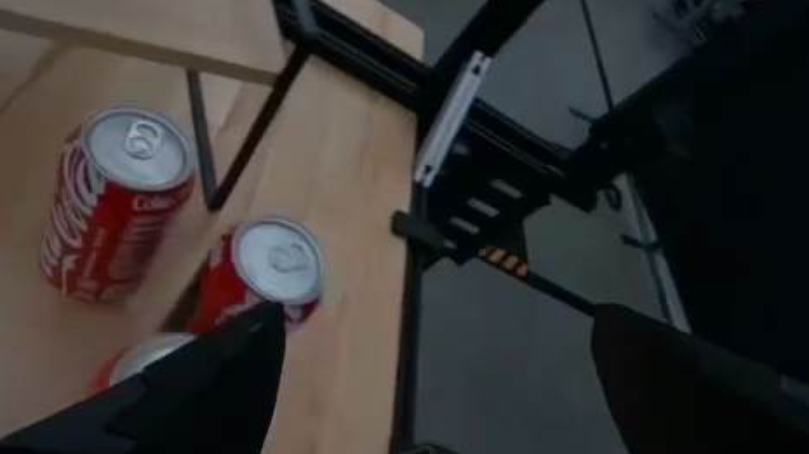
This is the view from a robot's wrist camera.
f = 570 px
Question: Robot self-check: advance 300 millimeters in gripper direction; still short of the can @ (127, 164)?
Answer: no

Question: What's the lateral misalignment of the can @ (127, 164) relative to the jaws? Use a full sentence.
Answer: To line the gripper up with the can @ (127, 164), it needs to move 141 millimeters left.

